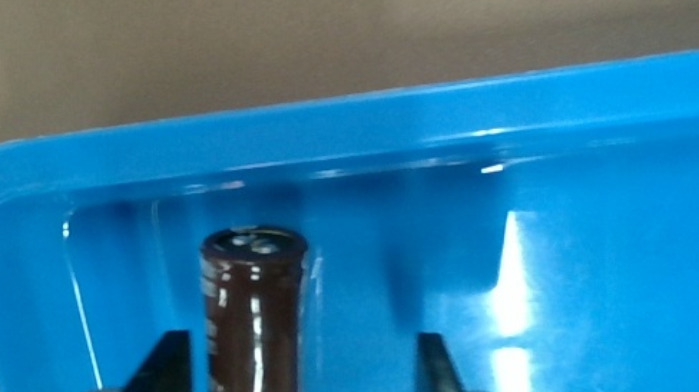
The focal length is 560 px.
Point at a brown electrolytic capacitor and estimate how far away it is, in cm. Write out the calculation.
Pixel: (254, 341)
Endpoints: (208, 346), (298, 346)
Span in the image = 298 - 208 = 90 px
True span ≈ 2.4 cm
Distance from the camera = focal length · true span / span in the image = 560 · 2.4 / 90 = 14.9 cm
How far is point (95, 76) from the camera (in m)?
0.167
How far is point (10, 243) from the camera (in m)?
0.158
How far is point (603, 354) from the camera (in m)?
0.163
